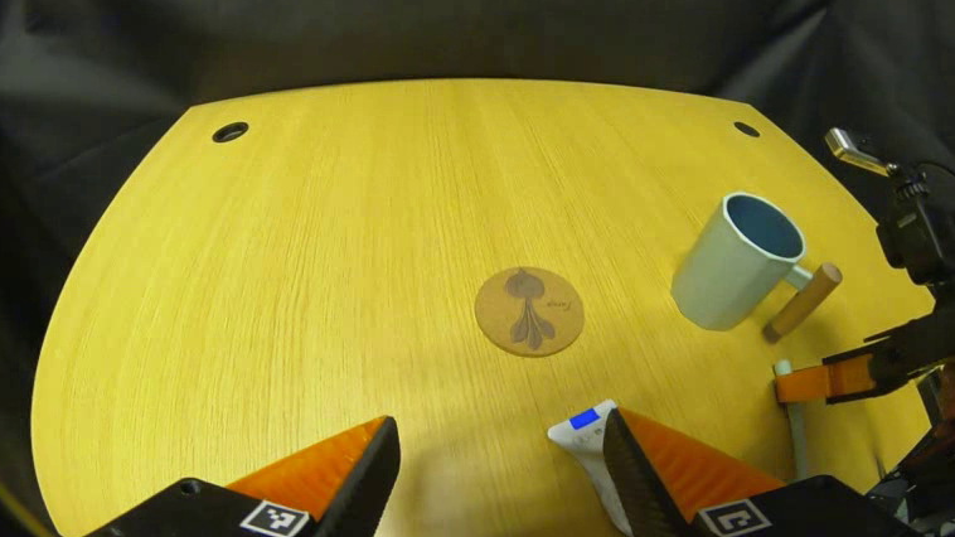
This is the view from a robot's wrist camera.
Q: If the cup at (737, 260) stays put, which way does the round cork coaster at (528, 310) go to reach it, right or left?
A: left
B: right
A: B
Q: Taking the round cork coaster at (528, 310) as the reference point, is the toothbrush at (794, 417) to the right or to the left in the picture?
A: right
B: left
A: A
Q: Would a 40 mm gap between the fingers be wide enough for the round cork coaster at (528, 310)?
A: No
B: Yes
A: A
Q: Up or down: where is the toothbrush at (794, 417) in the image relative to the cup at (737, 260)?
A: up
B: down
A: B
Q: When the toothbrush at (794, 417) is moved to the round cork coaster at (528, 310), is the motion up or down in the image?
A: up
B: down
A: A
